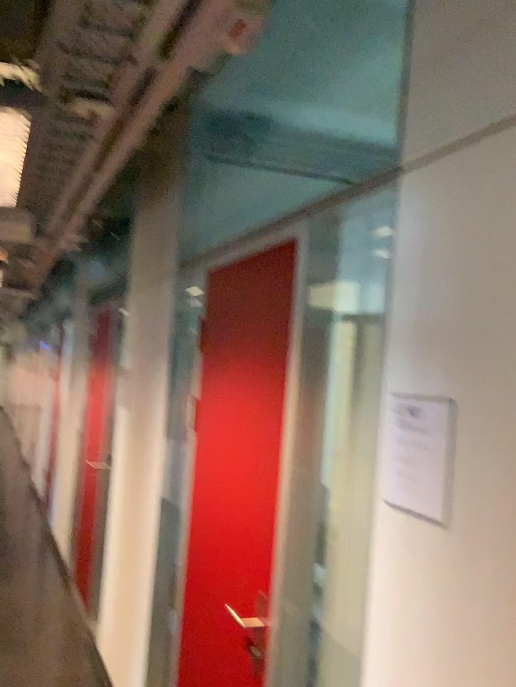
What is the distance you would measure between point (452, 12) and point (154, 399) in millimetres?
2914

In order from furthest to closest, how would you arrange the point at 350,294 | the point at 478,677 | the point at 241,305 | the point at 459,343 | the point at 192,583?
the point at 192,583, the point at 241,305, the point at 350,294, the point at 459,343, the point at 478,677

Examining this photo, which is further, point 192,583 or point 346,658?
point 192,583

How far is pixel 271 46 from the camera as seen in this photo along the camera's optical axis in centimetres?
332

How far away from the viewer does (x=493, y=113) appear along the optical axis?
1.35 metres

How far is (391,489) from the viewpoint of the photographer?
162cm

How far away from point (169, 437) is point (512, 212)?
279 cm

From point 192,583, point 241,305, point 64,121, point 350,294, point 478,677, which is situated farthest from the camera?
point 192,583

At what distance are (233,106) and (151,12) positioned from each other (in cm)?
243

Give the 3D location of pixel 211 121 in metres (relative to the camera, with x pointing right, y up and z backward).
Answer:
(-0.21, 1.02, -3.67)

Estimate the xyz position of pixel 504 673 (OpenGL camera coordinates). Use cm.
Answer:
(37, -49, -119)

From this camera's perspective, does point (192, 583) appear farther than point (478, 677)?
Yes

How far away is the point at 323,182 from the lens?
4505 millimetres

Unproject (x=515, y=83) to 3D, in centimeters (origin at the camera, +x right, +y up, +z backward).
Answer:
(42, 42, -130)

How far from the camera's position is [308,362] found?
2.12m

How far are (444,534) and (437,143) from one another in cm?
74

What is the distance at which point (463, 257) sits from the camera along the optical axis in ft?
4.65

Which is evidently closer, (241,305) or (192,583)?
(241,305)

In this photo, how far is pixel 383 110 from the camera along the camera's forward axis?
3.90 meters

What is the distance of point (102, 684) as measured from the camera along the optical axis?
4433mm

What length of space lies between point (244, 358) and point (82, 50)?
1.29m

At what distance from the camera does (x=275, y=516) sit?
220cm

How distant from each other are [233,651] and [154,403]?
1841 mm
